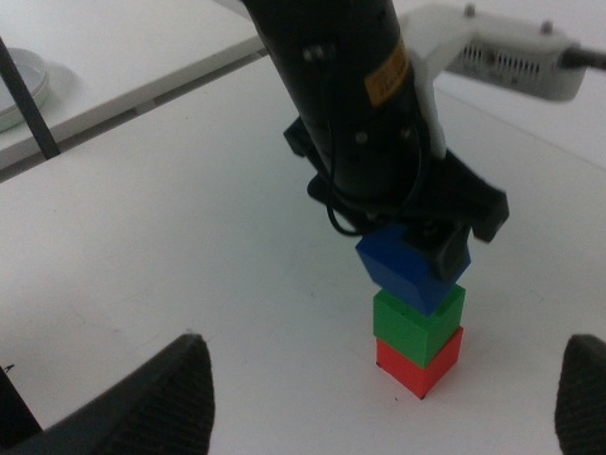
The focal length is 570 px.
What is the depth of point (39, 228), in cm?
61.6
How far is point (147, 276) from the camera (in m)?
0.567
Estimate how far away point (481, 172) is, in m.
0.657
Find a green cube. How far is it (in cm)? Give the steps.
Pixel: (414, 334)
Endpoints: (374, 326), (457, 326)
Size in the image = 457 - 374 = 83 px
Actual size: about 6.4 cm
Distance from the camera = focal length * actual size / size in the image = 570 * 6.4 / 83 = 44.0 cm
